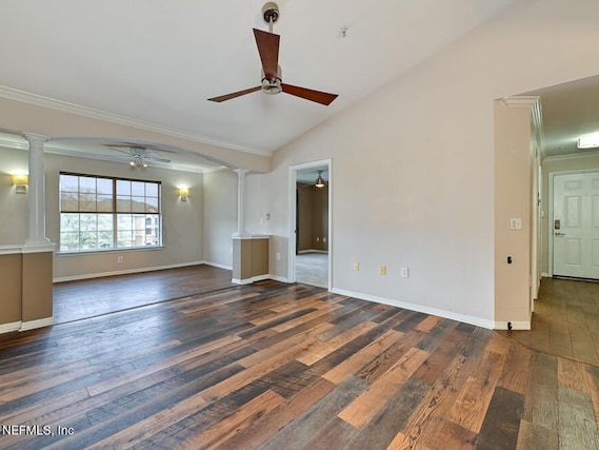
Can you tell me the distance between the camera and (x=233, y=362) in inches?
93.3

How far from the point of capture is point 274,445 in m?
1.51

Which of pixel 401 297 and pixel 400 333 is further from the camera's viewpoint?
pixel 401 297

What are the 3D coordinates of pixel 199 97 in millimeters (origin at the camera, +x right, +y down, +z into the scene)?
(-1227, -1558, 3476)

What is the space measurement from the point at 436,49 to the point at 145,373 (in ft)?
14.8

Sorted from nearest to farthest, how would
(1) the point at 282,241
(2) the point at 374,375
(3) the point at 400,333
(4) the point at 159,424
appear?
(4) the point at 159,424, (2) the point at 374,375, (3) the point at 400,333, (1) the point at 282,241

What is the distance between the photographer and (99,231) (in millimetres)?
5897

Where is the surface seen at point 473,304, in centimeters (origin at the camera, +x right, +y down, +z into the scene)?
(198, 90, 329)

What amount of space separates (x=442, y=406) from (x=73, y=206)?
6703 millimetres

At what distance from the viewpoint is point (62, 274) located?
5.29m

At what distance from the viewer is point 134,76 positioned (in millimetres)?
2975

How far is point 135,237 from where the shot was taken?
641 centimetres

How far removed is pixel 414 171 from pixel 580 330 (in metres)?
2.44

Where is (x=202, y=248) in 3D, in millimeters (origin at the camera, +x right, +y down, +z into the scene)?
(-2574, 617, 7532)

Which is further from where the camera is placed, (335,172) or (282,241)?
(282,241)

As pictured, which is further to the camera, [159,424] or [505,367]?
[505,367]

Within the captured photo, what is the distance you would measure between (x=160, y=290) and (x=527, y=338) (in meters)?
4.93

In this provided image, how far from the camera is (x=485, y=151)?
3.18 m

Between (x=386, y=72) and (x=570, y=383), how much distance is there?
3.62 meters

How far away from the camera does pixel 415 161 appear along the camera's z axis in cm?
369

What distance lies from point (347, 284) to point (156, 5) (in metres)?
3.93

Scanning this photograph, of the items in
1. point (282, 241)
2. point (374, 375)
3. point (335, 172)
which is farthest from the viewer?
point (282, 241)

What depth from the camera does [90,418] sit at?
169 cm
